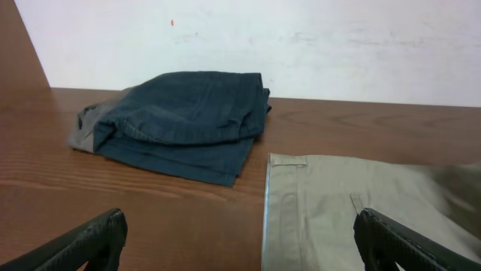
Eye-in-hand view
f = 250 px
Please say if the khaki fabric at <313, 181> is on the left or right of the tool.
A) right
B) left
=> A
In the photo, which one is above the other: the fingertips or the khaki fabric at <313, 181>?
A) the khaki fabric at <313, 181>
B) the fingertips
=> A
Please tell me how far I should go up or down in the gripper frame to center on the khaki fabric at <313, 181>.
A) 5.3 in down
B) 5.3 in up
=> A
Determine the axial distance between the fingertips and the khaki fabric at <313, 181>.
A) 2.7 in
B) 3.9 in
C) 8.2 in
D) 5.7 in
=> C
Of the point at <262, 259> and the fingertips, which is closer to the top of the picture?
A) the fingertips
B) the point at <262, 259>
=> A
